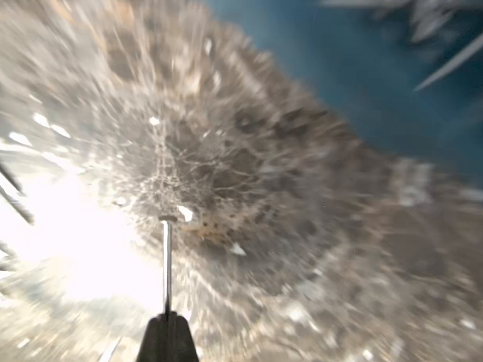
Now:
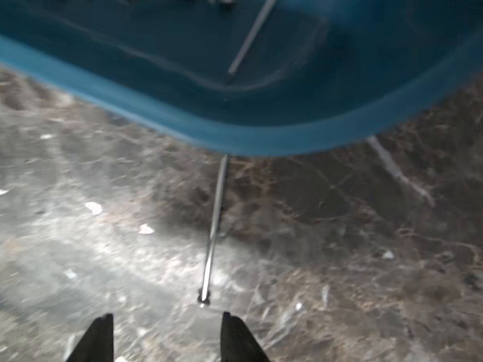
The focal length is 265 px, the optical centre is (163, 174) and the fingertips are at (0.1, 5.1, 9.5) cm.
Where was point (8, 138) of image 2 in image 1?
[105, 111]
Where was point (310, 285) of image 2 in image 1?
[386, 337]
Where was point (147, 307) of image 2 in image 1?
[211, 327]
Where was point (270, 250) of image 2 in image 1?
[359, 297]
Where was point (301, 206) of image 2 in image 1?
[405, 261]
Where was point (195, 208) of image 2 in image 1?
[299, 239]
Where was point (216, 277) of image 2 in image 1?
[296, 313]
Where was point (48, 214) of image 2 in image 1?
[127, 208]
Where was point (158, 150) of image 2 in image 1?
[279, 170]
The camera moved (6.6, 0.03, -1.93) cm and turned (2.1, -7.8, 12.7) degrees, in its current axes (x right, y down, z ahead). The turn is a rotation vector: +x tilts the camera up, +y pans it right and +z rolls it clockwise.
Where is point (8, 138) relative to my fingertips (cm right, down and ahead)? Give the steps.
Same point in image 1: (105, 111)
Lens distortion: small
Without the rotation = (105, 111) rotated by (-2.1, 7.8, -12.7) degrees = (131, 132)
Parallax in x = 131 - 8 = 123 px
Pixels from centre = 131 - 163 = -32 px
Depth = (focal length × move right - pixels from centre × move ahead) / parallax = (265 × 6.6 - (-32) × (-1.93)) / 123 = (1749 - 61.76) / 123 = 1687.24 / 123 = 13.7 cm
Right of the camera ≈ -8.0 cm
Down from the camera ≈ -1.7 cm
From the fingertips = (right, down, depth) - fingertips = (-8.0, -1.7, 13.7) - (0.1, 5.1, 9.5) = (-8.1, -6.8, 4.2) cm
Between the fingers? no
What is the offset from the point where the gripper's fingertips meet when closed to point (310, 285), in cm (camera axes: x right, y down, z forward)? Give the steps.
Same point in image 1: (386, 337)
Lens distortion: small
Without the rotation = (386, 337) rotated by (-2.1, 7.8, -12.7) degrees = (502, 310)
Parallax in x = 502 - 310 = 192 px
Pixels from centre = 502 - 163 = 339 px
Depth = (focal length × move right - pixels from centre × move ahead) / parallax = (265 × 6.6 - 339 × (-1.93)) / 192 = (1749 - (-654.27)) / 192 = 2403.27 / 192 = 12.5 cm
Right of the camera ≈ 7.0 cm
Down from the camera ≈ 4.9 cm
From the fingertips = (right, down, depth) - fingertips = (7.0, 4.9, 12.5) - (0.1, 5.1, 9.5) = (6.9, -0.2, 3.0) cm
Between the fingers? no
